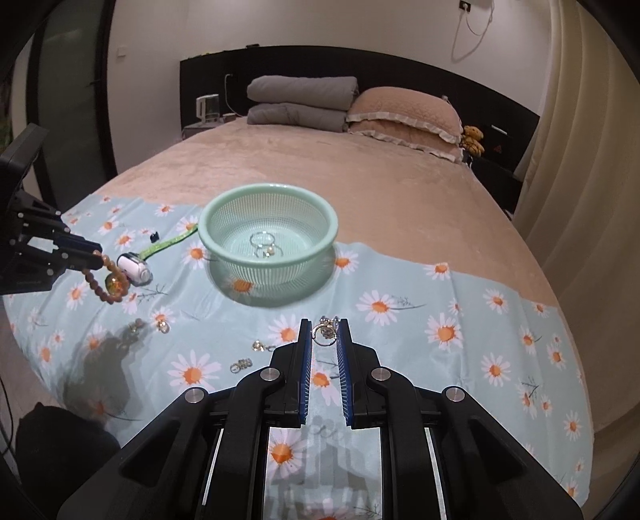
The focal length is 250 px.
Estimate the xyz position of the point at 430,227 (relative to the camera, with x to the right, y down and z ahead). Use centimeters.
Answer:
(25.7, -8.8, 52.3)

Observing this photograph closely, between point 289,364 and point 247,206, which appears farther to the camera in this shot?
point 247,206

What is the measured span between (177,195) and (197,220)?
0.161 meters

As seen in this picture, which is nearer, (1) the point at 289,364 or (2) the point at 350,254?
(1) the point at 289,364

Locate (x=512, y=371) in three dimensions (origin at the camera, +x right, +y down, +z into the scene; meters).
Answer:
(0.279, 0.153, 0.249)

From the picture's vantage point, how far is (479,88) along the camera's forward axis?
1075 millimetres

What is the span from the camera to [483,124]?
1220 mm

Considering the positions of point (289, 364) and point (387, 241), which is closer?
point (289, 364)

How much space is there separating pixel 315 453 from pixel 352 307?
7.70 inches

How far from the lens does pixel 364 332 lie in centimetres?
30.8

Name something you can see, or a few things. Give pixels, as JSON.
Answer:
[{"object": "ring", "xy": [322, 334]}]

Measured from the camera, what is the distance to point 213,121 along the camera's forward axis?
1.517 meters

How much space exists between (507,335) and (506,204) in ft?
4.706

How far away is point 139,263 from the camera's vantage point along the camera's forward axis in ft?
1.042

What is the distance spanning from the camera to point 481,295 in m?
0.361

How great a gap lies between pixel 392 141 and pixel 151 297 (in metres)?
1.340

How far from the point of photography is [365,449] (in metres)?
0.195

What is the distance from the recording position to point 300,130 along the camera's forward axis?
117.1cm
